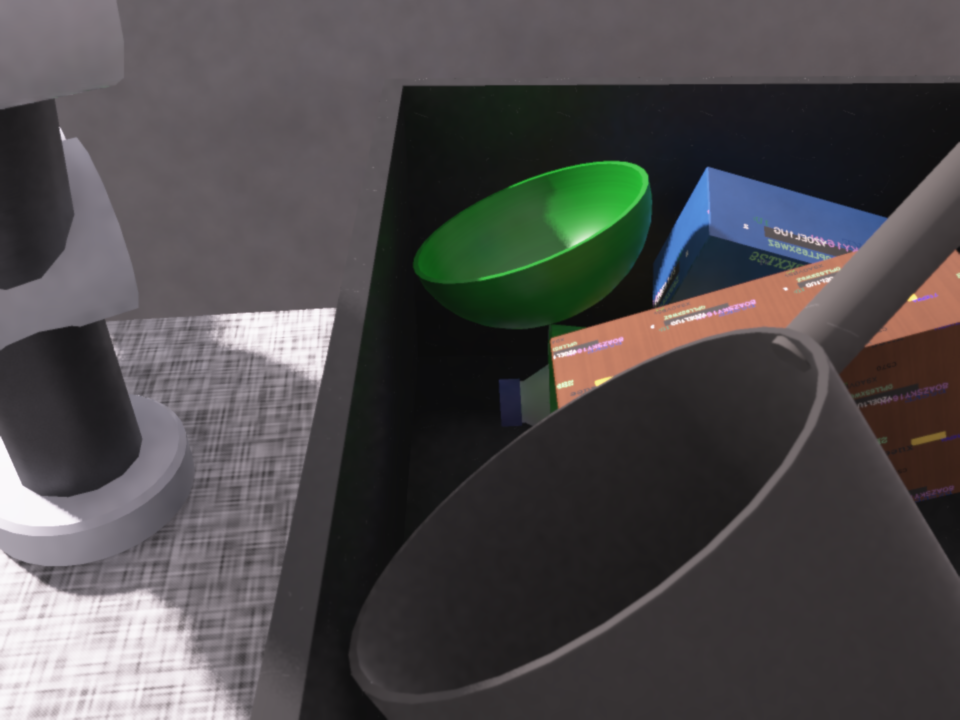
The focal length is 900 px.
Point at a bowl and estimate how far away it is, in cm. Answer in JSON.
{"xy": [536, 235], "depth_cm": 57.1}
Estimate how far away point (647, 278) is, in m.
0.665
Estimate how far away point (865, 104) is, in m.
0.585
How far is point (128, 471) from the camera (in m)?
0.563
